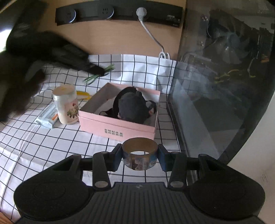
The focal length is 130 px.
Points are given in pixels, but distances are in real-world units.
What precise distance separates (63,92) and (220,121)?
360 mm

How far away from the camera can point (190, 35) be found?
0.902 ft

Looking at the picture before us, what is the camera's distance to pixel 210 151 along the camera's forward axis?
0.182 meters

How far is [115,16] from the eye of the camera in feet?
1.133

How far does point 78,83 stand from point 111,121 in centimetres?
28.9

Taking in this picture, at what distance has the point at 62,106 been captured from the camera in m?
0.304

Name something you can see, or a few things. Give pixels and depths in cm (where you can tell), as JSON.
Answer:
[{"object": "tape roll", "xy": [140, 156]}, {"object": "pink box", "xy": [118, 124], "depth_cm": 29.3}]

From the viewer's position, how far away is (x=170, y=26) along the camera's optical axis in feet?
1.220

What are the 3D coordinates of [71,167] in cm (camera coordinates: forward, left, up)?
(6.6, 4.2, -3.1)

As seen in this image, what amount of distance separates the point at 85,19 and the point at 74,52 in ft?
1.273

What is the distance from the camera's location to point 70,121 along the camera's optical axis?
0.341m

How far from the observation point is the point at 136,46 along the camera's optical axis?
424mm

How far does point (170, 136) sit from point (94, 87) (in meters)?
0.344

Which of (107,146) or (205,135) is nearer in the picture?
(205,135)

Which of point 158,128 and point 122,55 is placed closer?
point 158,128

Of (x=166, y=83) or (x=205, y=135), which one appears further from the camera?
(x=166, y=83)

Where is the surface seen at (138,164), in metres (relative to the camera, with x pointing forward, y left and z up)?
(0.106, 0.001, -0.041)

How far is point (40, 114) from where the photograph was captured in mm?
338
